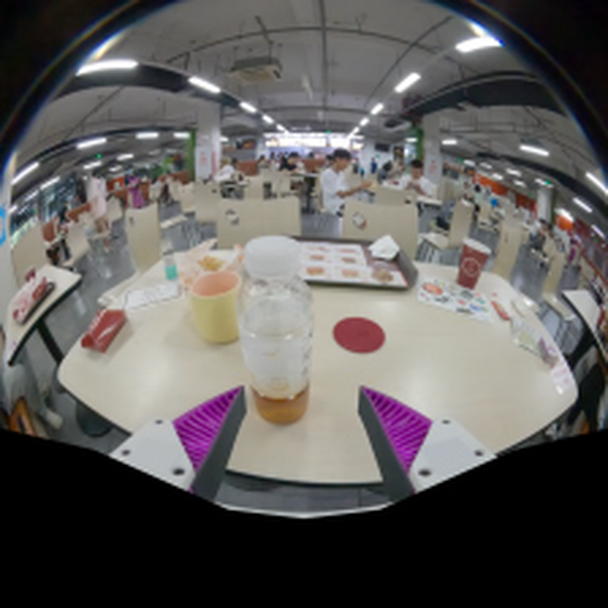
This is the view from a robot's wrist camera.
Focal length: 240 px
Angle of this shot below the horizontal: 34°
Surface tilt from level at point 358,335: 1°
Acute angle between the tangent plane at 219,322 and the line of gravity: 6°
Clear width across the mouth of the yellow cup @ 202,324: 8.0 centimeters
